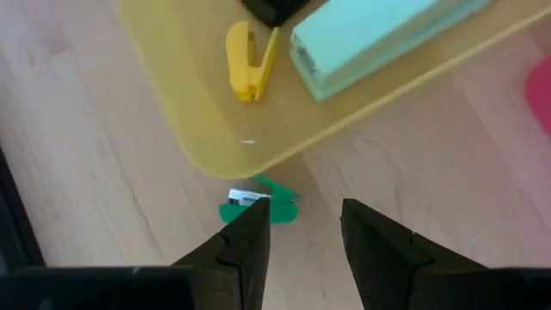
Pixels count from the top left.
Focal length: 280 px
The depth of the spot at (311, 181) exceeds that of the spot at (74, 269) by 10.9 cm.
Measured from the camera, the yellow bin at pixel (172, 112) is 15.4 cm away.
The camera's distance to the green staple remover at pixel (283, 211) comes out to 14.3 cm.
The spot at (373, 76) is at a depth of 14.6 cm.
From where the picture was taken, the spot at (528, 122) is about 13.9 cm away.
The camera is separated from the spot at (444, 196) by 13.9 cm.
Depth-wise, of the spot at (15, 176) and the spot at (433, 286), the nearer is the spot at (433, 286).
